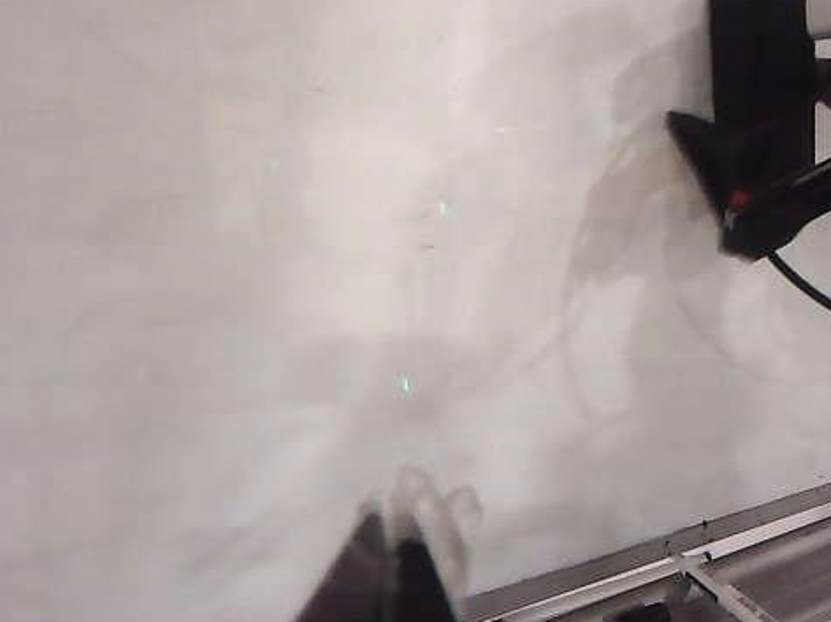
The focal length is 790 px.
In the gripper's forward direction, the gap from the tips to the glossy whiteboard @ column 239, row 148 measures 0.120 m.
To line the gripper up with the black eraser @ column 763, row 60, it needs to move 0.155 m to the right.
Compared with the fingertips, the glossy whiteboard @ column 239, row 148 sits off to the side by 0.070 m to the left.
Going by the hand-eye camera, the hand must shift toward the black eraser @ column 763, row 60 up.
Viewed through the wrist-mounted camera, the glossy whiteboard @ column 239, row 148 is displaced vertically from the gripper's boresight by 0.064 m up.
